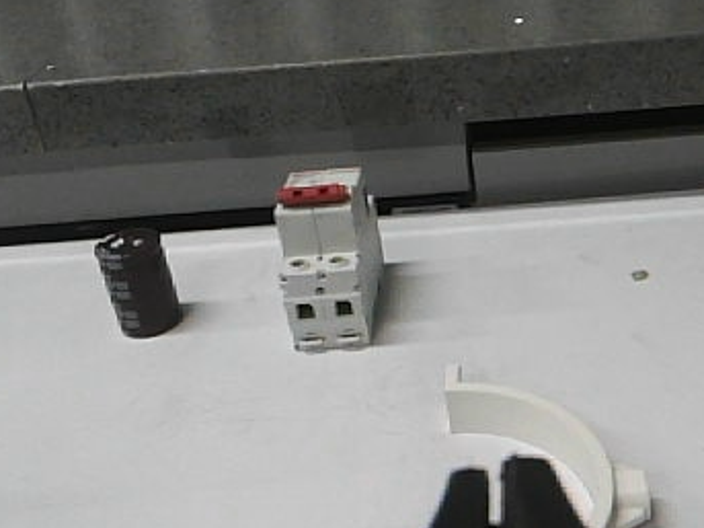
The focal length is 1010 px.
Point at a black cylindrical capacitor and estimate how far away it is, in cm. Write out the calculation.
Location: (134, 264)
Endpoints: (122, 230), (157, 334)
Size in pixels = √((157 − 122)² + (334 − 230)²) = 110 px
Physical size ≈ 5.2 cm
Depth = focal length × physical size / size in pixels = 1010 × 5.2 / 110 = 47.7 cm
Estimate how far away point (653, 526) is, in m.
0.355
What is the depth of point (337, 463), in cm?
39.9
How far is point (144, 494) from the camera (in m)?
0.394
